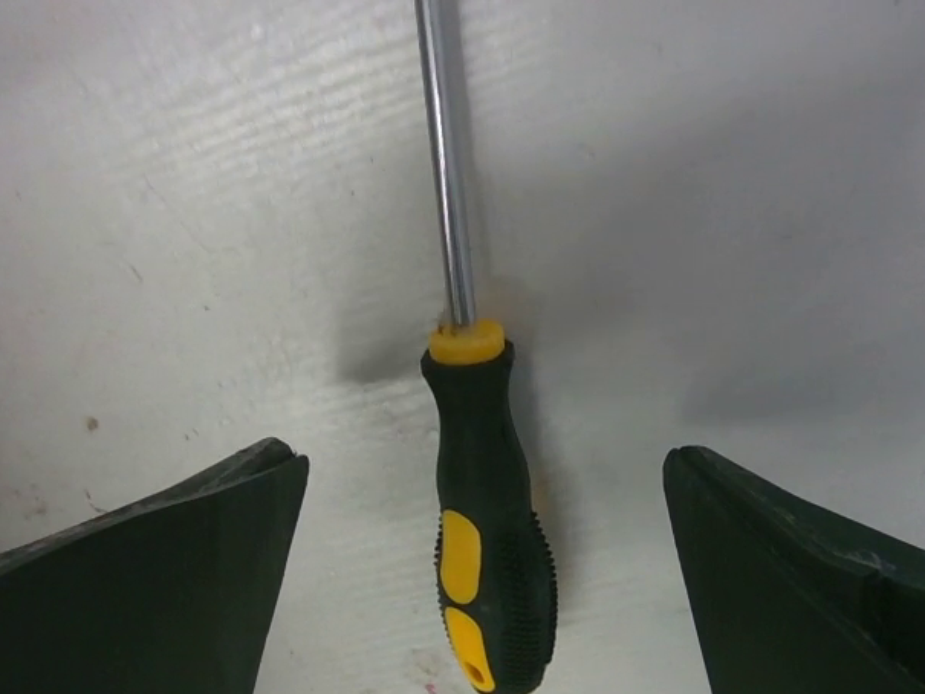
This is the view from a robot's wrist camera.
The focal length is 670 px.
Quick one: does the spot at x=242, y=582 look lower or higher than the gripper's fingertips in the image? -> Lower.
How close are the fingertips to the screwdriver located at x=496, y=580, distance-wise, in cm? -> ~3.3 centimeters.
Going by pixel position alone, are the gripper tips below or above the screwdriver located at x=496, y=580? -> Above.
